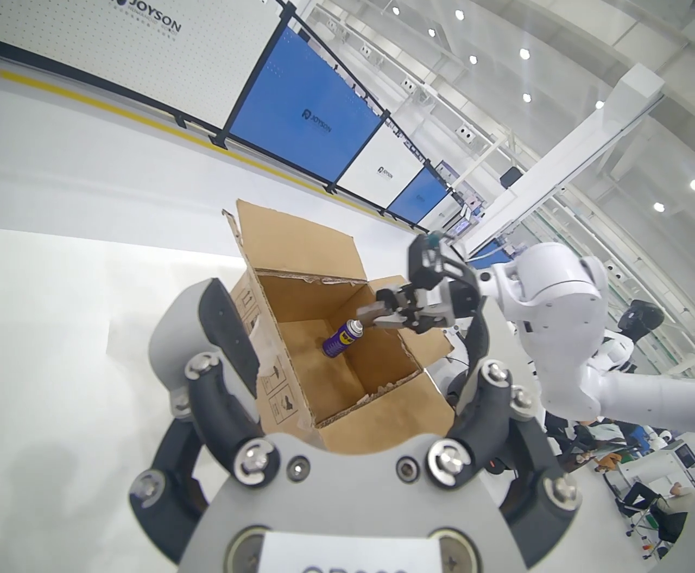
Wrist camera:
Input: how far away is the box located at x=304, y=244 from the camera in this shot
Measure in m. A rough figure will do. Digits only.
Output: 0.5
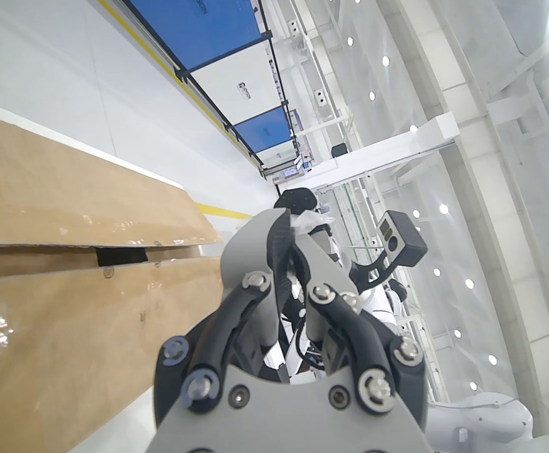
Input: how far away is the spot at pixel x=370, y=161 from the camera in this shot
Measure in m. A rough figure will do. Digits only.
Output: 5.1
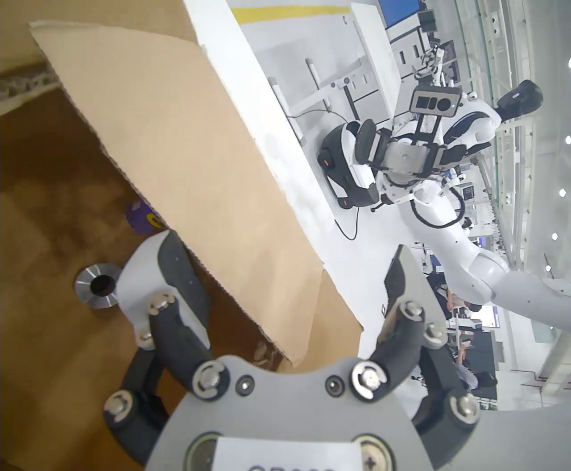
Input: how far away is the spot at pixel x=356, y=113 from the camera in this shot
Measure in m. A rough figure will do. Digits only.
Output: 2.5
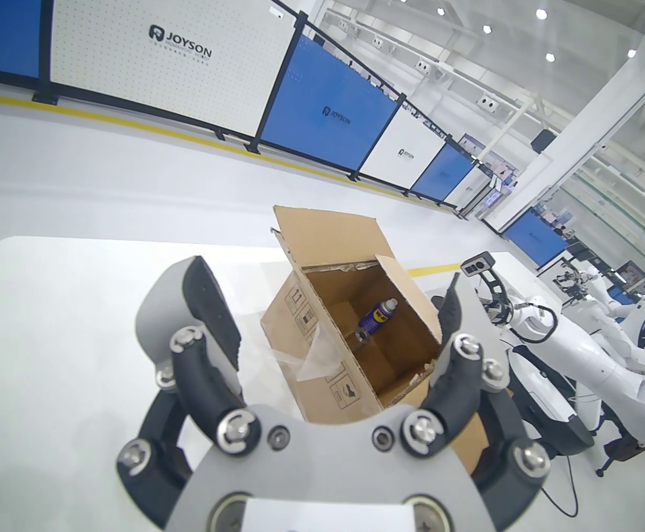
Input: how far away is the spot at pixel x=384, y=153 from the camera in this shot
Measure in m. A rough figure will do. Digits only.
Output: 3.2
